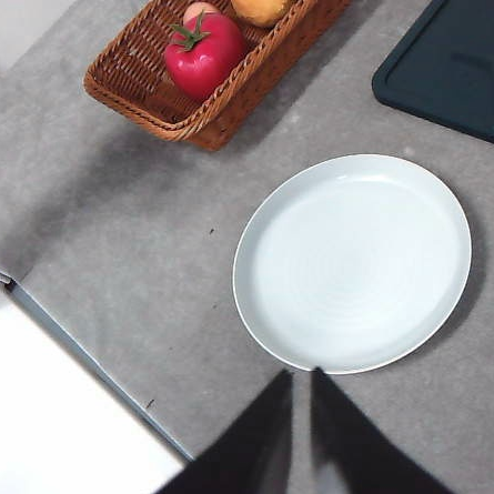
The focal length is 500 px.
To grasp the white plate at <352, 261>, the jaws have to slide right.
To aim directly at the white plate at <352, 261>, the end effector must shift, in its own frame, down.
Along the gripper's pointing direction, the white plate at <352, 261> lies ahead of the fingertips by 10in.
